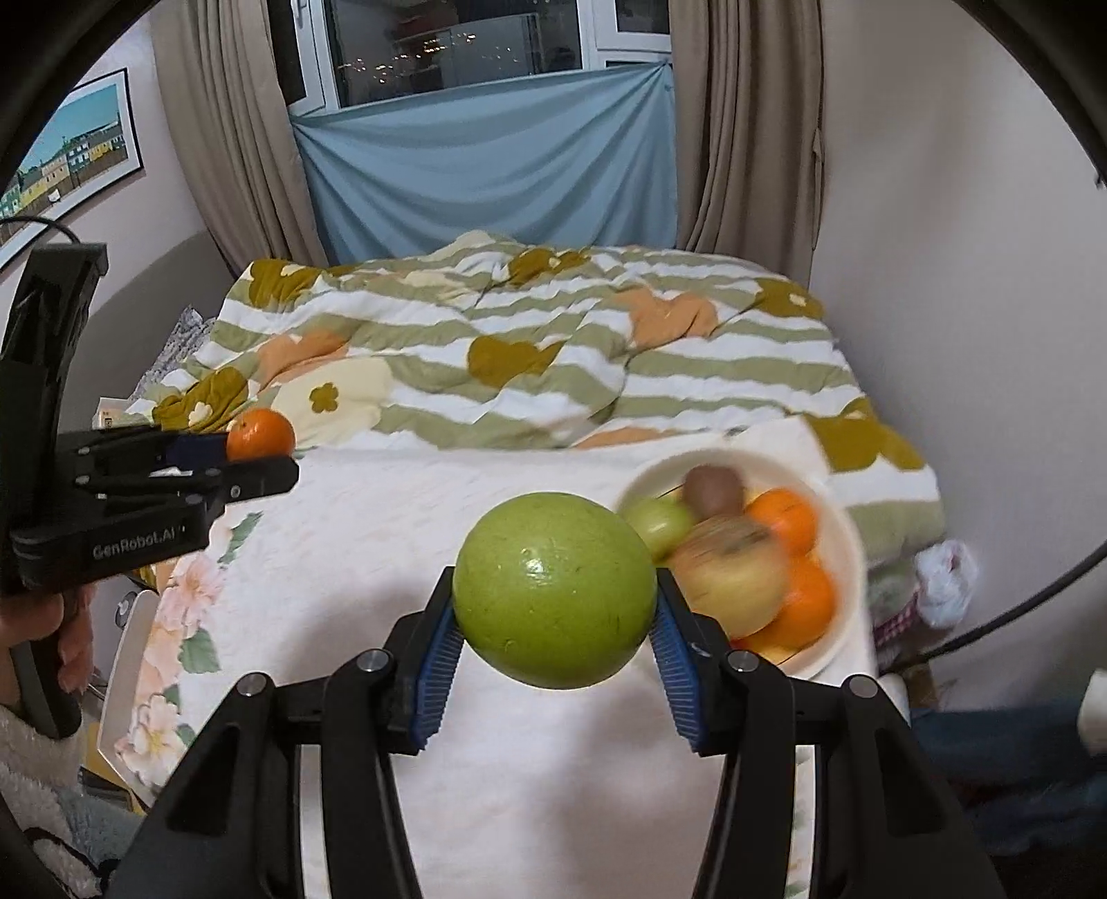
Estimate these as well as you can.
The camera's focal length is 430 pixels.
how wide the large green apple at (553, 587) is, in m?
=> 0.05
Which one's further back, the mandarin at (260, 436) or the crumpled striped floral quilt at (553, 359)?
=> crumpled striped floral quilt
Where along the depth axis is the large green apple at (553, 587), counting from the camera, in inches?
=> 4
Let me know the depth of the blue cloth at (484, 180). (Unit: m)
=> 1.19
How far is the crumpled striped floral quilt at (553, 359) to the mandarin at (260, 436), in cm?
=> 60
